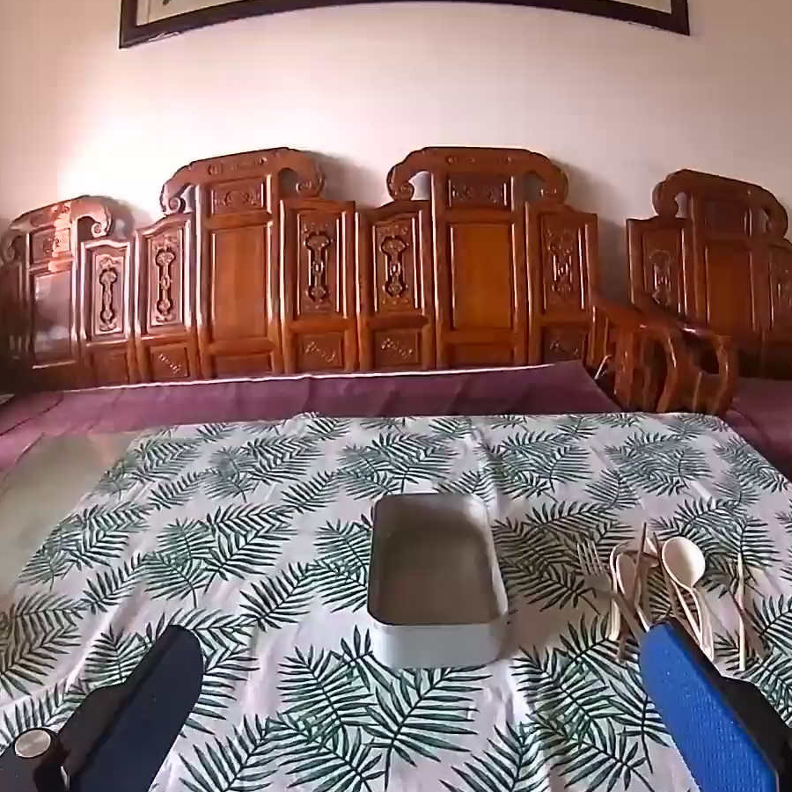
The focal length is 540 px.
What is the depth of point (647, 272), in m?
1.463
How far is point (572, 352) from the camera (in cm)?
152.9
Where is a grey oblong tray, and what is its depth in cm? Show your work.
Position in the image: (435, 576)
Endpoints: (369, 582), (501, 577)
Span in the image = sqrt((501 - 369)**2 + (582 - 577)**2) = 132 px
Real span ~ 13.8 cm
Depth = focal length * real span / span in the image = 540 * 13.8 / 132 = 56.5 cm
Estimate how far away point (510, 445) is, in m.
0.833
